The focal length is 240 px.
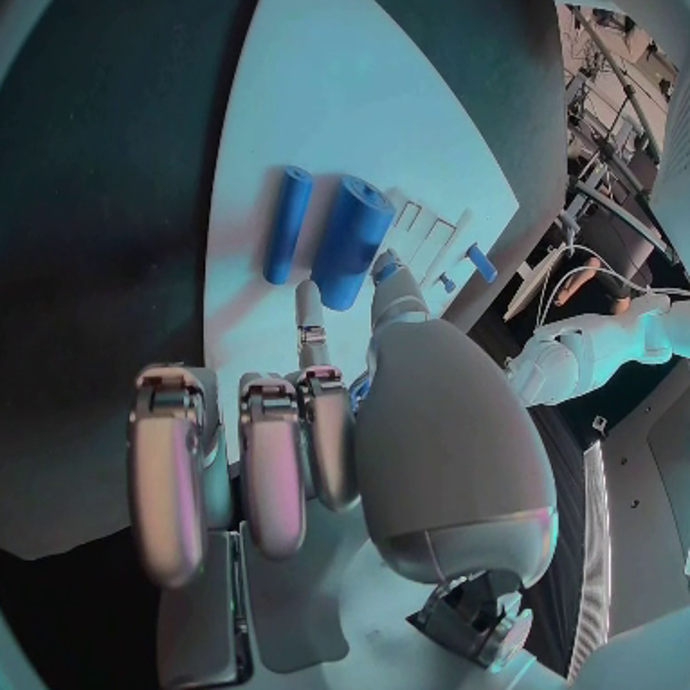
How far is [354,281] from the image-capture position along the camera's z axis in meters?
0.145

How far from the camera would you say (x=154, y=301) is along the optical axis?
0.360ft

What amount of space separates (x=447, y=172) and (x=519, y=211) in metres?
0.256

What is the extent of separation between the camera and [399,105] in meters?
0.111

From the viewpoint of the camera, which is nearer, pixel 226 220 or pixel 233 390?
pixel 226 220

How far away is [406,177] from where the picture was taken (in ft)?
0.493

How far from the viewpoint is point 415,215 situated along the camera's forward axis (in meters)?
0.165

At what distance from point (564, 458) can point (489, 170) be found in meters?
2.278

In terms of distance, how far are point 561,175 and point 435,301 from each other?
0.365 meters

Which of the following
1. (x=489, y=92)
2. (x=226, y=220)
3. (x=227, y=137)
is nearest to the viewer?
(x=227, y=137)

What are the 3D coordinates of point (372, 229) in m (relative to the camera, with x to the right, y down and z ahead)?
(0.014, -0.049, 0.123)

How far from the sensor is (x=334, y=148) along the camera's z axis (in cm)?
11.2

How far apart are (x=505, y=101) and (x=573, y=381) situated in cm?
34.1

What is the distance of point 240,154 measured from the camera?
0.090 m

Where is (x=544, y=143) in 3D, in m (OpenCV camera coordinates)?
(0.261, -0.219, 0.213)

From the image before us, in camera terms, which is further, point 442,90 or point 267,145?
point 442,90

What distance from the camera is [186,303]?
12.4 cm

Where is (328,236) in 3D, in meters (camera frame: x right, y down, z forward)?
(-0.010, -0.049, 0.135)

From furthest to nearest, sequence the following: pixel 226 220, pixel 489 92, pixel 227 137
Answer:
pixel 489 92 > pixel 226 220 > pixel 227 137

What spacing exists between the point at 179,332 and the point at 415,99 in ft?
0.590

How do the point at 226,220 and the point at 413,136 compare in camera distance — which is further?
the point at 413,136

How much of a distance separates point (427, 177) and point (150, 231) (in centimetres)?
17.7

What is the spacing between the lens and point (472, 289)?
17.63 inches
